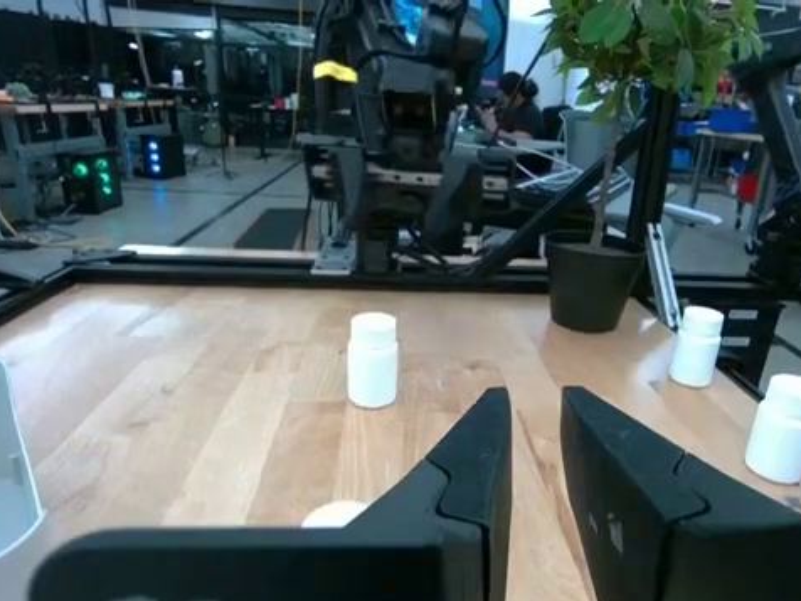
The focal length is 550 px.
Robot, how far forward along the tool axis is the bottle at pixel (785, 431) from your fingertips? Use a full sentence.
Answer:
The axial distance from the jaws to the bottle at pixel (785, 431) is 23.5 centimetres.
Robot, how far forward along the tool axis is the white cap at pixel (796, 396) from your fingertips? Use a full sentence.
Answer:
The axial distance from the jaws to the white cap at pixel (796, 396) is 23.7 centimetres.
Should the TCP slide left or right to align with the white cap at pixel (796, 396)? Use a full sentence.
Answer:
Relative to my fingers, the white cap at pixel (796, 396) is on my right.
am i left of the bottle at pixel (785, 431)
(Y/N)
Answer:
Y.
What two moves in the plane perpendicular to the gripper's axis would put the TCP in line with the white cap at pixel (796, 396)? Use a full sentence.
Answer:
It's 20.9 centimetres to the right and 12.9 centimetres down in the gripper's frame.
